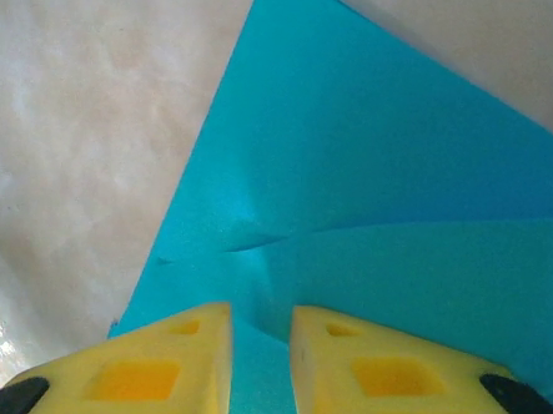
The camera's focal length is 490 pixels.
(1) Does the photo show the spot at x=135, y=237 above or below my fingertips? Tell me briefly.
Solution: In the photo, the spot at x=135, y=237 is above the fingertips.
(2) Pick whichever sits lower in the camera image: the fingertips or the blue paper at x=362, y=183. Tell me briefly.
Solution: In the camera image, the fingertips appear lower than the blue paper at x=362, y=183.
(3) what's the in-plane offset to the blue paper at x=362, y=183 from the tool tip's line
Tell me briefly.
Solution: 1.4 cm right and 3.4 cm up in the tool frame.
